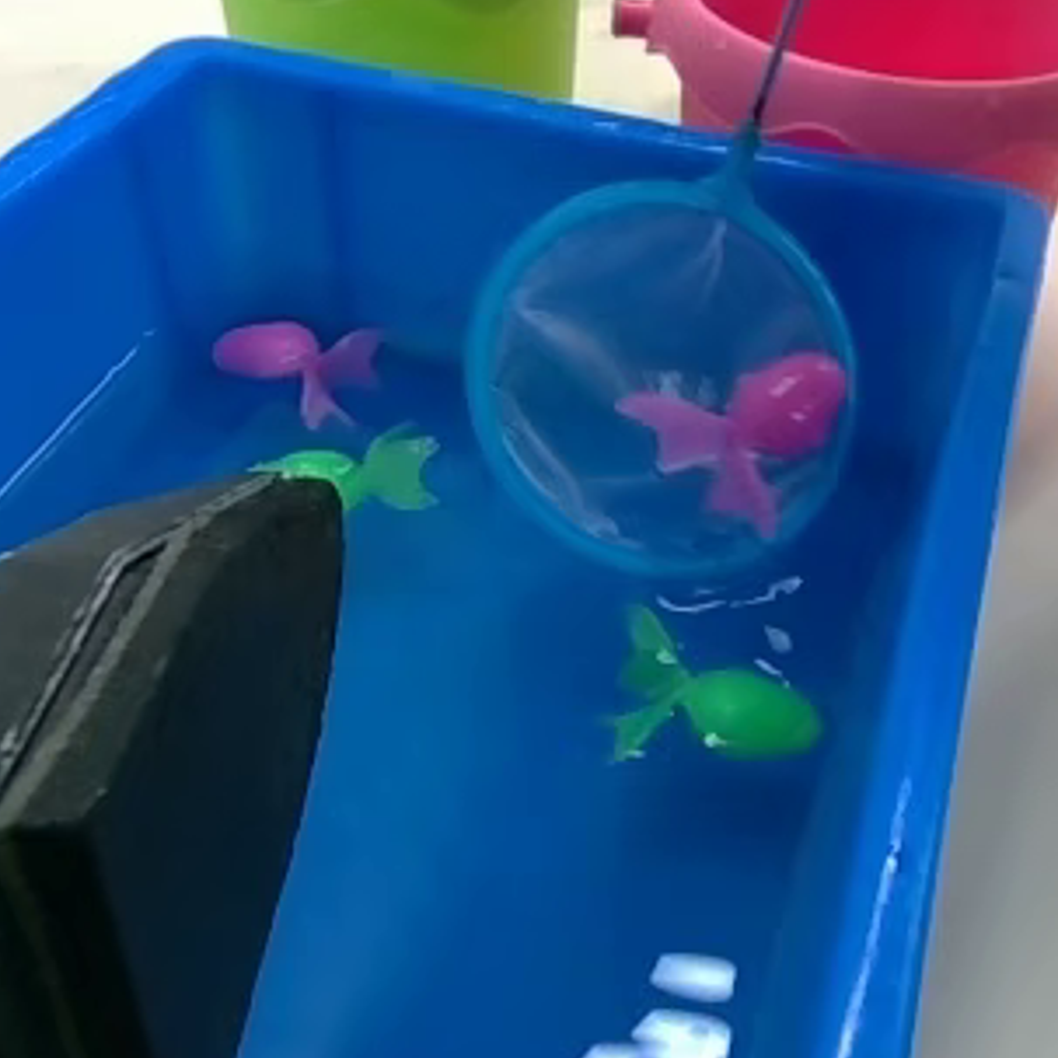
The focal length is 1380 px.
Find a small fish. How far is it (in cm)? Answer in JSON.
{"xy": [745, 714], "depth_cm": 24.9}
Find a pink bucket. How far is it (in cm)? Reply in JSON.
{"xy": [954, 50], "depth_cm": 36.0}
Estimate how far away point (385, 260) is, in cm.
31.2
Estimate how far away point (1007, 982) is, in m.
0.227
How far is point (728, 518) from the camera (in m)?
0.263
